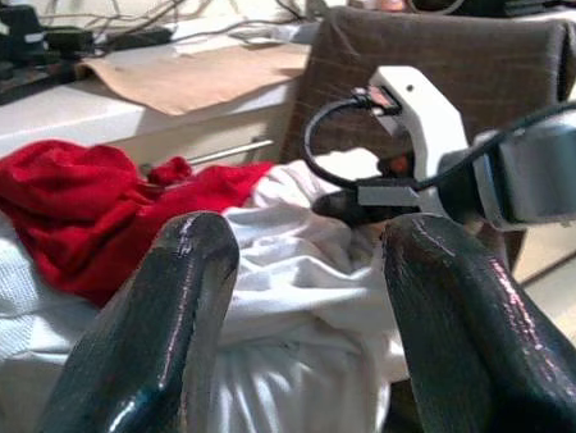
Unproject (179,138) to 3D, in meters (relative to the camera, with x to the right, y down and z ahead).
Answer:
(-0.149, -0.106, 0.708)

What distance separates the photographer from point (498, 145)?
0.932 ft

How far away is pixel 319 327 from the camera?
335 millimetres

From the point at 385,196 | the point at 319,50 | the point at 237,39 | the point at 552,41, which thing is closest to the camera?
the point at 385,196

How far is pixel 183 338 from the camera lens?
0.064 m

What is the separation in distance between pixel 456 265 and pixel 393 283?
26 millimetres

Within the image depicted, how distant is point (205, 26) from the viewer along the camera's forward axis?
1181mm

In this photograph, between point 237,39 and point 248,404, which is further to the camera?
point 237,39

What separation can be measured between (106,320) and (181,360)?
0.013 meters

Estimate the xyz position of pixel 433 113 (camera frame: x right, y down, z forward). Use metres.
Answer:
(0.089, -0.063, 0.320)

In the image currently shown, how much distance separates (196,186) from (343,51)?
434 mm

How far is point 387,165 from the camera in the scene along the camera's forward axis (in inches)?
14.05

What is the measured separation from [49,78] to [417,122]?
668mm

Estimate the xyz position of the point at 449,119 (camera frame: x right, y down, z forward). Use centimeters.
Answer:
(10.0, -6.0, 32.5)

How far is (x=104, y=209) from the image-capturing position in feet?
1.222

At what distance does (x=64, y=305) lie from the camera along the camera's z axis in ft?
1.173

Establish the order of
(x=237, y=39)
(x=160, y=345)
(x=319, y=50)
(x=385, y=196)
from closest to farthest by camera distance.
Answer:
(x=160, y=345)
(x=385, y=196)
(x=319, y=50)
(x=237, y=39)

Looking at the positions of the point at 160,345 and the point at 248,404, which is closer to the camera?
the point at 160,345

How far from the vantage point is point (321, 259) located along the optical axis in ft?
1.130

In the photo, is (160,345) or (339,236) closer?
(160,345)

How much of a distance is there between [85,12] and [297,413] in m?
0.985

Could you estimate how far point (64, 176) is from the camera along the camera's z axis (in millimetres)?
350

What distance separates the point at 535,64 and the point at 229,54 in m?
0.514
